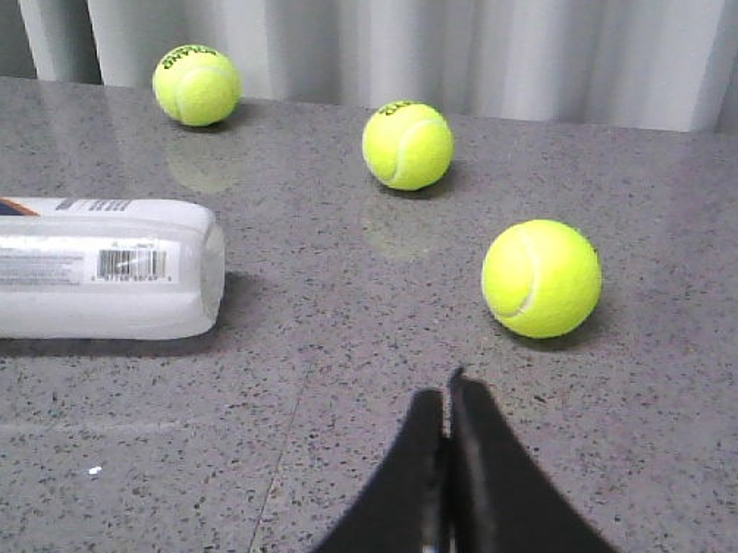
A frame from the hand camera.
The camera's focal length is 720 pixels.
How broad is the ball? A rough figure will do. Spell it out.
seven centimetres
